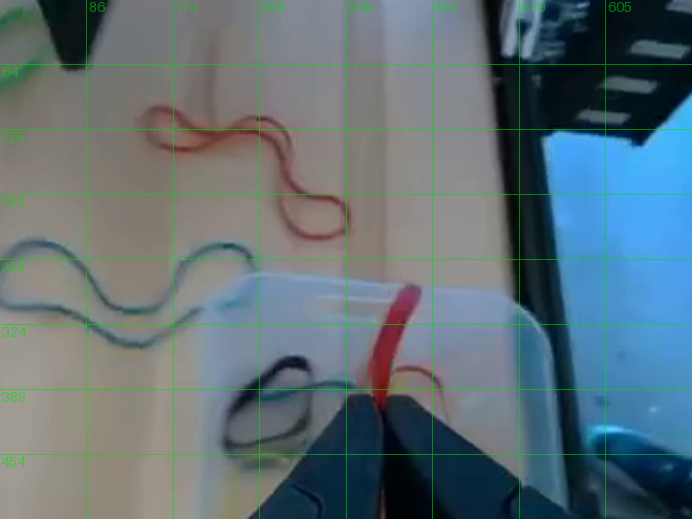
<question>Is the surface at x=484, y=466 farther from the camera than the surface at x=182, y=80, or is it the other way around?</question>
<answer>the surface at x=182, y=80</answer>
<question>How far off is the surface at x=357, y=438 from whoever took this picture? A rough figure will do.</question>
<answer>0.09 m</answer>
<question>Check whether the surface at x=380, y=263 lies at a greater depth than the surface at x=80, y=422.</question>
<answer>yes</answer>
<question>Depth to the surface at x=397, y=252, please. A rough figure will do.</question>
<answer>0.37 m</answer>
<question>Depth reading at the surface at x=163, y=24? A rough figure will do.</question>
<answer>0.41 m</answer>
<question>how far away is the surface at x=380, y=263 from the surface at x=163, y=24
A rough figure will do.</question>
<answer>0.20 m</answer>
